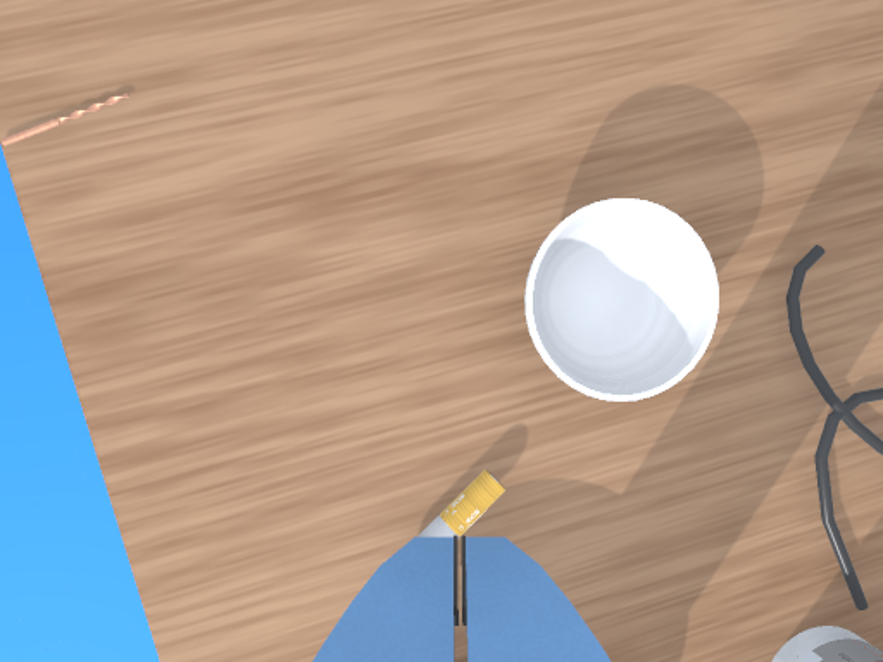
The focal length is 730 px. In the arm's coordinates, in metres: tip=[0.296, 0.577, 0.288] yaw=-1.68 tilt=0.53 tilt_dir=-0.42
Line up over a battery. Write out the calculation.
Battery: pixel (466, 507)
Spot straight below the gripper: (382, 399)
Gap right in the picture ≈ 0.038 m
Gap up in the picture ≈ -0.051 m
Picture right, in the arm's axes = (cos(yaw), sin(yaw)) = (cos(-1.68), sin(-1.68)) = (-0.109, -0.994)
Picture up, in the arm's axes = (-sin(yaw), cos(yaw)) = (0.994, -0.109)
Move = gap right * picture right + gap up * picture up = 0.038 * (-0.109, -0.994) + (-0.051) * (0.994, -0.109) = (-0.055, -0.032) m
New position = tip + move = (0.296, 0.577) + (-0.055, -0.032) = (0.241, 0.545) m
Distance to move = sqrt((-0.055)^2 + (-0.032)^2) = 0.064 m
Lined up before the move (within 0.02 m)? 0.064 >= 0.02, so no
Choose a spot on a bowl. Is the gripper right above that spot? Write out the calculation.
Bowl: pixel (621, 299)
Spot straight below the gripper: (382, 399)
Gap right in the picture ≈ 0.119 m
Gap up in the picture ≈ 0.046 m
Picture right, in the arm's axes = (cos(yaw), sin(yaw)) = (cos(-1.68), sin(-1.68)) = (-0.109, -0.994)
Picture up, in the arm's axes = (-sin(yaw), cos(yaw)) = (0.994, -0.109)
Move = gap right * picture right + gap up * picture up = 0.119 * (-0.109, -0.994) + 0.046 * (0.994, -0.109) = (0.033, -0.123) m
New position = tip + move = (0.296, 0.577) + (0.033, -0.123) = (0.329, 0.454) m
Distance to move = sqrt(0.033^2 + (-0.123)^2) = 0.127 m
Lined up (within 0.02 m)? 0.127 >= 0.02, so no
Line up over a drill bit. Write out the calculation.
Drill bit: pixel (59, 121)
Spot straight below the gripper: (382, 399)
Gap right in the picture ≈ -0.139 m
Gap up in the picture ≈ 0.127 m
Picture right, in the arm's axes = (cos(yaw), sin(yaw)) = (cos(-1.68), sin(-1.68)) = (-0.109, -0.994)
Picture up, in the arm's axes = (-sin(yaw), cos(yaw)) = (0.994, -0.109)
Move = gap right * picture right + gap up * picture up = -0.139 * (-0.109, -0.994) + 0.127 * (0.994, -0.109) = (0.141, 0.124) m
New position = tip + move = (0.296, 0.577) + (0.141, 0.124) = (0.437, 0.701) m
Distance to move = sqrt(0.141^2 + 0.124^2) = 0.188 m
Lined up before the move (within 0.02 m)? 0.188 >= 0.02, so no
